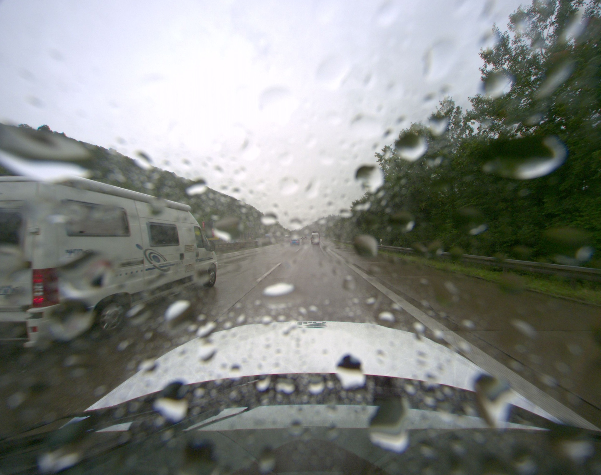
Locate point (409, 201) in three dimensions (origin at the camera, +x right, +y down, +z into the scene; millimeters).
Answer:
(9833, -3175, 21180)

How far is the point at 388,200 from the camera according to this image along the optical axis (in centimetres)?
2288

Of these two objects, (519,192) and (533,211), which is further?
(519,192)

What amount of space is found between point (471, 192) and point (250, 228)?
37.7 m

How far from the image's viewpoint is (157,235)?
15.5ft

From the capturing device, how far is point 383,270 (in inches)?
386

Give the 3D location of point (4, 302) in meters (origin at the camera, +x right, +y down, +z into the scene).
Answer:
(-3.11, 0.68, 2.33)

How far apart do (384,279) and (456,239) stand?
11218mm

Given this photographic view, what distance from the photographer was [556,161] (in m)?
10.5

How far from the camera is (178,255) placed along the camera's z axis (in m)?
5.42

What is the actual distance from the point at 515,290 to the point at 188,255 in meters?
8.78

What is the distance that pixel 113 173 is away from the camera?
149 inches

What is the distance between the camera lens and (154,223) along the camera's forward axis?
4.65m

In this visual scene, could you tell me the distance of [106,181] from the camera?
370 cm

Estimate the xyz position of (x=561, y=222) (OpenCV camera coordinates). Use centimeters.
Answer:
(1014, -54, 887)

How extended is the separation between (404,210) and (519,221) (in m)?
12.2

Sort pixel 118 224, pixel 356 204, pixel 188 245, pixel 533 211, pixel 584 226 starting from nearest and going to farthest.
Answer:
pixel 118 224 < pixel 188 245 < pixel 584 226 < pixel 533 211 < pixel 356 204

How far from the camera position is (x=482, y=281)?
7.36 meters

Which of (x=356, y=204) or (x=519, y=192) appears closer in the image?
(x=519, y=192)

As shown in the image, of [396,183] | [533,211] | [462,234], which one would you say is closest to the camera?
[533,211]

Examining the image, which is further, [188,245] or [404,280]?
[404,280]

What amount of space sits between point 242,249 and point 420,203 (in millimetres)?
24157

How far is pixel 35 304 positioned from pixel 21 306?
0.14 m
